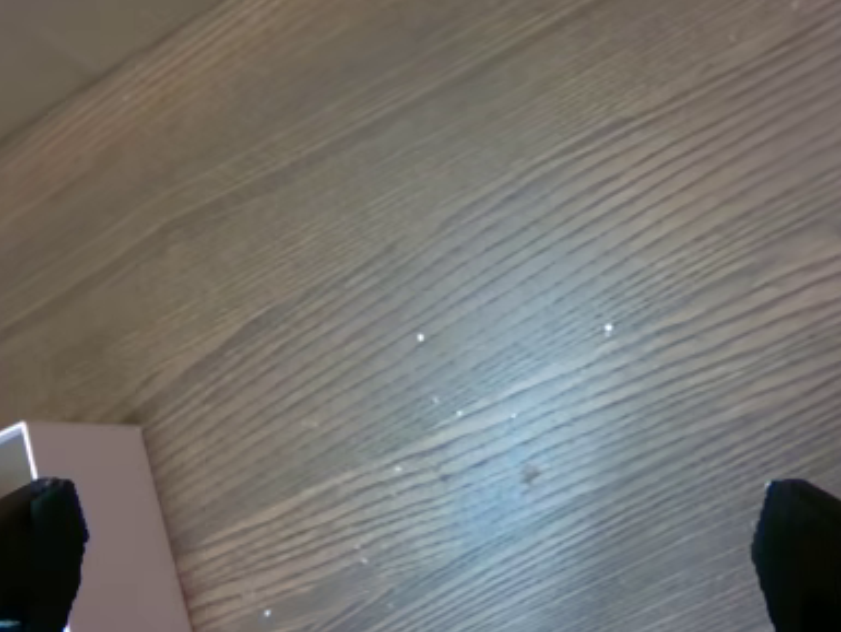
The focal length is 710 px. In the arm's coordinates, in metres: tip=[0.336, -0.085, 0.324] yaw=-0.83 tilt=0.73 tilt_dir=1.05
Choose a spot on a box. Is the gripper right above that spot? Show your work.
Box: at (132, 624)
Going straight down, the gripper lands at: (563, 467)
Gap right in the image ≈ -0.241 m
Gap up in the image ≈ -0.089 m
Image right, in the arm's axes = (cos(yaw), sin(yaw)) = (cos(-0.83), sin(-0.83)) = (0.675, -0.738)
Image up, in the arm's axes = (-sin(yaw), cos(yaw)) = (0.738, 0.675)
Move = gap right × image right + gap up × image up = -0.241 × (0.675, -0.738) + (-0.089) × (0.738, 0.675) = (-0.228, 0.118) m
Target = tip + move = (0.336, -0.085) + (-0.228, 0.118) = (0.108, 0.033) m
Length of the move = √((-0.228)² + 0.118²) = 0.257 m
Lined up (within 0.02 m)? 0.257 ≥ 0.02, so no
